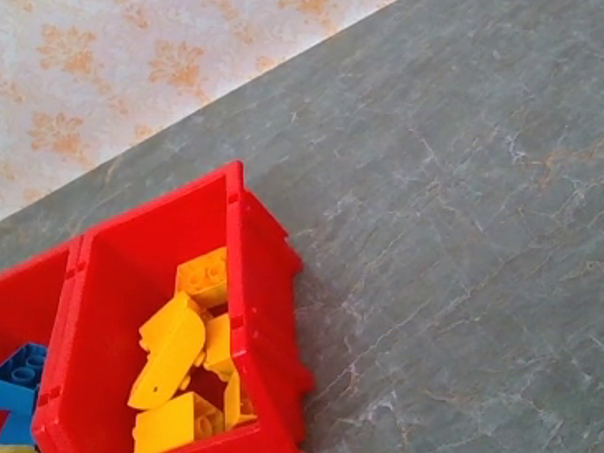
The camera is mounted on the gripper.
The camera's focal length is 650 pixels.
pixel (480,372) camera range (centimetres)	32.5
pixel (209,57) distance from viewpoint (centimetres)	62.6
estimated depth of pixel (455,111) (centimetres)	45.2
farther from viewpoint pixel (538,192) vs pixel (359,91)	pixel (359,91)
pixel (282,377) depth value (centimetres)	33.4
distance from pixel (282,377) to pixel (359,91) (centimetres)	27.1
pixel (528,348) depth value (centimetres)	32.0
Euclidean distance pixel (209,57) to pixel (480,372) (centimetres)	42.2
